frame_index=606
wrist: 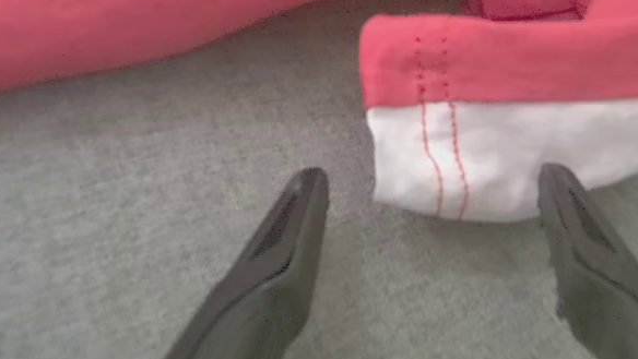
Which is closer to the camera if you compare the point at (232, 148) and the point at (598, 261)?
the point at (598, 261)
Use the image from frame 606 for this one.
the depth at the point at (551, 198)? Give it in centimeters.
around 9.1 centimeters
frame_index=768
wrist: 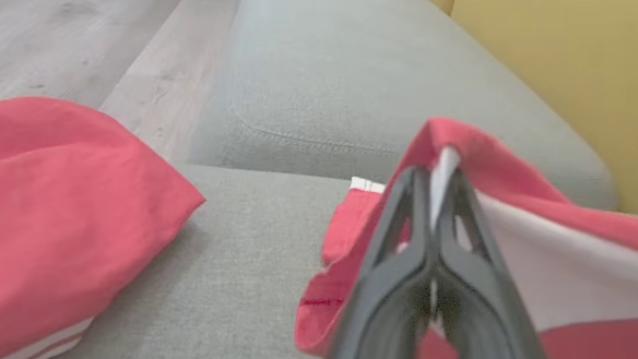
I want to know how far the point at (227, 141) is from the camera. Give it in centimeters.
around 62.6 centimeters
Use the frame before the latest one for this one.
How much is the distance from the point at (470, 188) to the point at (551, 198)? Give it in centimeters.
around 1.7 centimeters
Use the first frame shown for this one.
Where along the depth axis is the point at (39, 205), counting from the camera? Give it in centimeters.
around 11.3 centimeters
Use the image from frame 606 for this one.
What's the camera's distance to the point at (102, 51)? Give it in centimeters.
around 12.0 centimeters
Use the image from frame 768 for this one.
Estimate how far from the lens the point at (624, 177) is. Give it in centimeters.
around 73.3 centimeters
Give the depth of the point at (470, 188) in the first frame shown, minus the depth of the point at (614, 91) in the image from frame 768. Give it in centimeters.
-67.0 centimeters
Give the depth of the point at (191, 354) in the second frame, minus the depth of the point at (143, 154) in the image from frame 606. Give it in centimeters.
15.4 centimeters
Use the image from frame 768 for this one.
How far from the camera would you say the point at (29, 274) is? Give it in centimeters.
around 23.5 centimeters
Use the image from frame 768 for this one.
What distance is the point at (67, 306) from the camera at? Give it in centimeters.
around 24.4 centimeters
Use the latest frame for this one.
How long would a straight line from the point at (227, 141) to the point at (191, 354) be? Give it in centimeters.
around 37.4 centimeters
